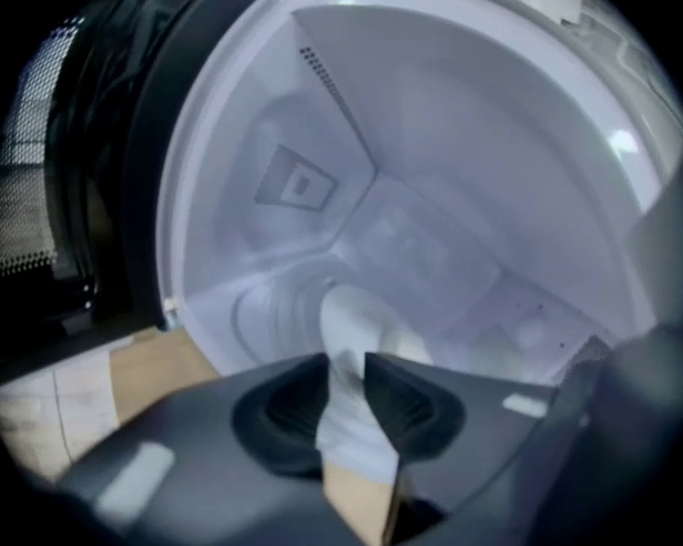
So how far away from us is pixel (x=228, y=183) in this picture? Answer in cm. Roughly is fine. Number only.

8

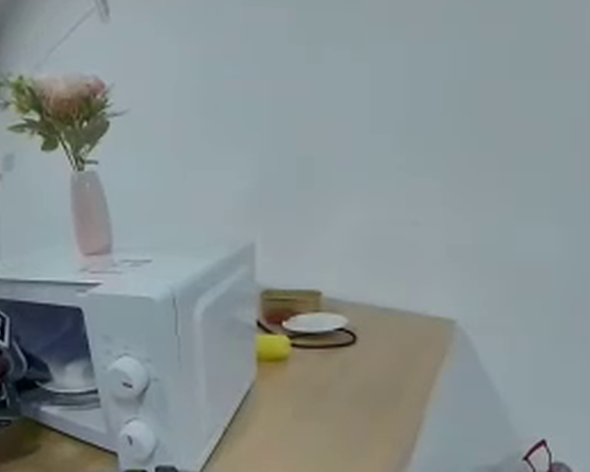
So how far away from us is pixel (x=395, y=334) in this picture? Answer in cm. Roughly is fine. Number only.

81

